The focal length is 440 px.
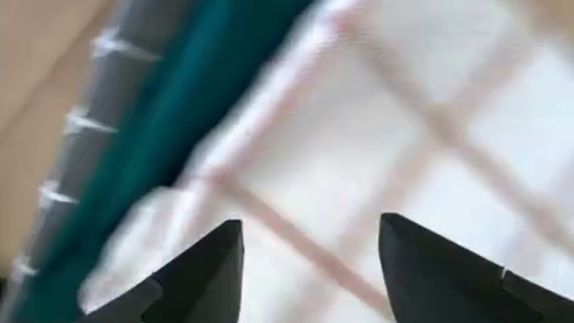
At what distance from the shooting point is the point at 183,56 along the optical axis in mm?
197

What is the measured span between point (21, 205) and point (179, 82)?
0.107m

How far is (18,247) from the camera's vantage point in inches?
8.91

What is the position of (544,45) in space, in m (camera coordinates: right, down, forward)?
(0.148, -0.067, 0.256)

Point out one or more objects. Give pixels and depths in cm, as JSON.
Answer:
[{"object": "checked cloth", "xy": [422, 123], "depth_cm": 25.4}]

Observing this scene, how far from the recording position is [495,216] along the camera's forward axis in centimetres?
28.1

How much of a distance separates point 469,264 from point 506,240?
0.782 ft

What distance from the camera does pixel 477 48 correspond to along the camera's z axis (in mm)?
248

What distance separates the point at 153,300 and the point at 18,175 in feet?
0.636

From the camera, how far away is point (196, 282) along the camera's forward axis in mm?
68

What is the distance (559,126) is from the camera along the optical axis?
0.272m

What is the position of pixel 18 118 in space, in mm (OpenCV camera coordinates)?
(-131, -21, 210)

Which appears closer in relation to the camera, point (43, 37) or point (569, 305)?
point (569, 305)

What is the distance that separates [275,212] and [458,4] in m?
0.150

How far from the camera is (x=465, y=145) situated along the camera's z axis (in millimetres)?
263

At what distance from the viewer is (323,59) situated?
0.231m

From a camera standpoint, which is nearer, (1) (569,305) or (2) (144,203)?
(1) (569,305)

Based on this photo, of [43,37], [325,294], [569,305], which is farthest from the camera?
[325,294]
